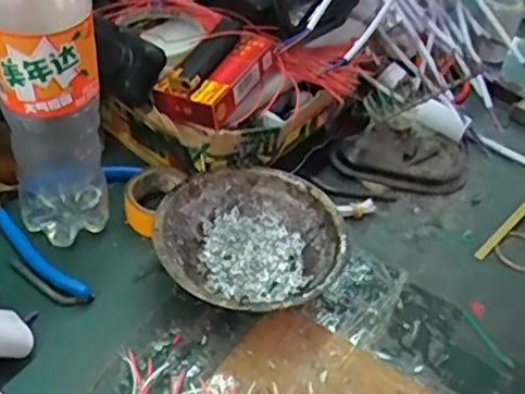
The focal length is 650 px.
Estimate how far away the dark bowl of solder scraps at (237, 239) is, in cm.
44.3
